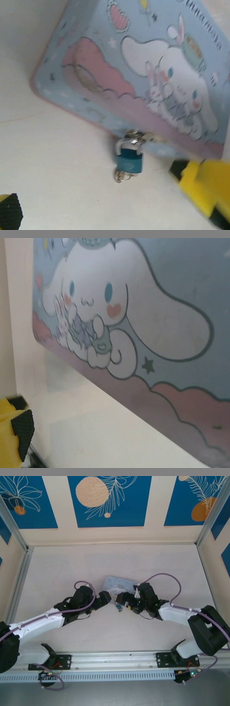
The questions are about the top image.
the tiny metal key at (123, 176) along-axis distance ahead of gripper (inches): 4.5
shift to point the gripper at the pale blue cartoon tin at (147, 73) (inches; count right and up as positive): [+0.4, +1.3]
distance from fingertips to the padlock at (130, 159) (inches): 4.5
fingertips to the pale blue cartoon tin at (147, 73) along approach axis (inches): 3.4
